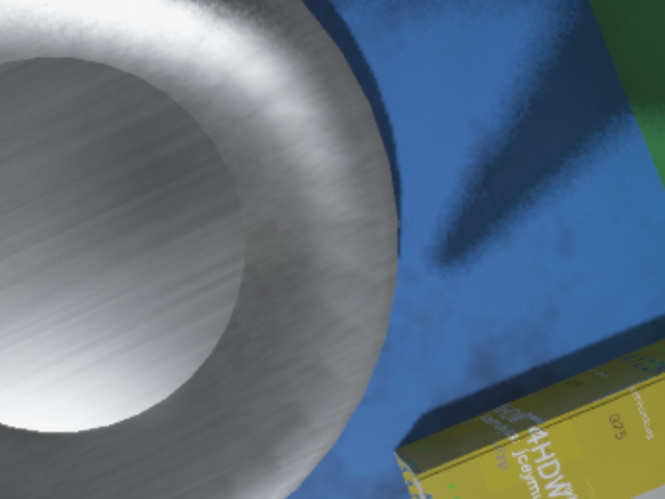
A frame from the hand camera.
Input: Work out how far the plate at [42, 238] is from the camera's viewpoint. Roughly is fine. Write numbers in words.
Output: twenty-four centimetres
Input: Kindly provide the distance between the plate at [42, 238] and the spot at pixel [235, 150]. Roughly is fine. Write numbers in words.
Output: five centimetres
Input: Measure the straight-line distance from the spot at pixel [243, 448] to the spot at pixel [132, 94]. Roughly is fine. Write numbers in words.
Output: eight centimetres
